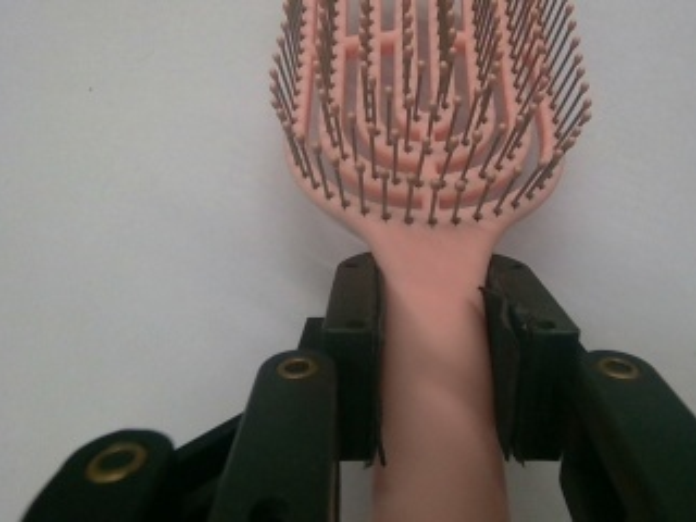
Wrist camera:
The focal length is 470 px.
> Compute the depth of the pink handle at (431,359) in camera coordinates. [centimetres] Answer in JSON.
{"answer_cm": 8.3}
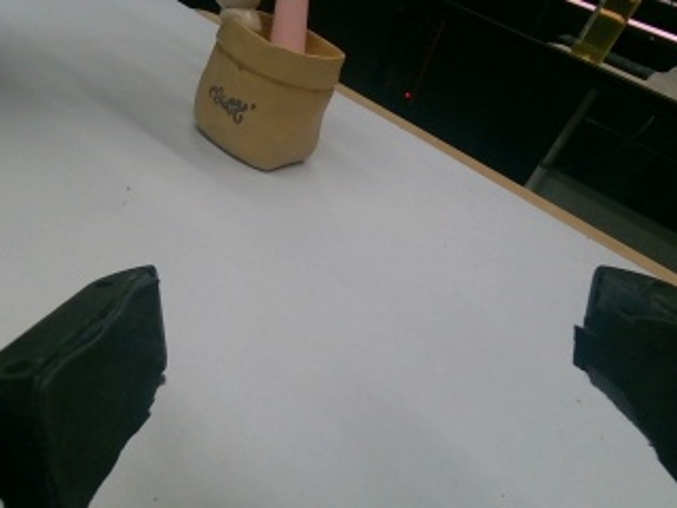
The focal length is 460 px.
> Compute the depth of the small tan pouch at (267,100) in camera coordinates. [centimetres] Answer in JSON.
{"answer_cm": 26.7}
